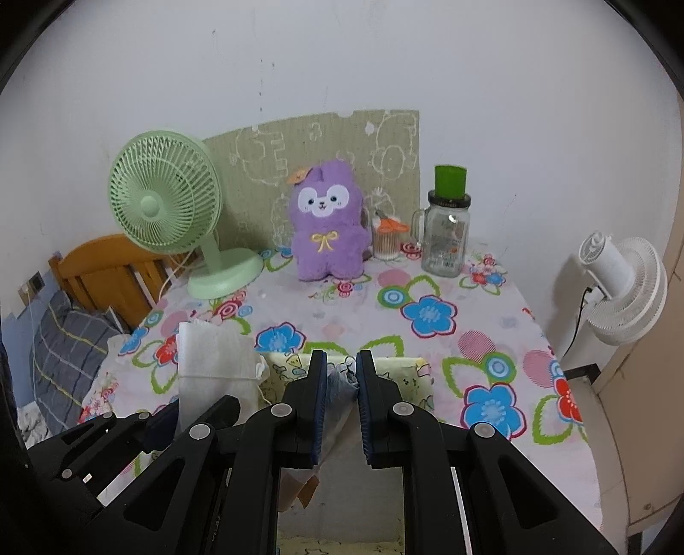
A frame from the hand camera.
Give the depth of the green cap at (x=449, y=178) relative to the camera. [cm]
Roughly 35.1 centimetres.
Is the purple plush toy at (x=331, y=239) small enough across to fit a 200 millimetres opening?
Yes.
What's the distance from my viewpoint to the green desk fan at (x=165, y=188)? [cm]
The camera is 29.7 centimetres from the green desk fan at (x=165, y=188).
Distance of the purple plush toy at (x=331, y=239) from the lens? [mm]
Close to 436 millimetres.
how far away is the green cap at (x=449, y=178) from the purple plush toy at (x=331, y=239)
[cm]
Around 21.9 centimetres.
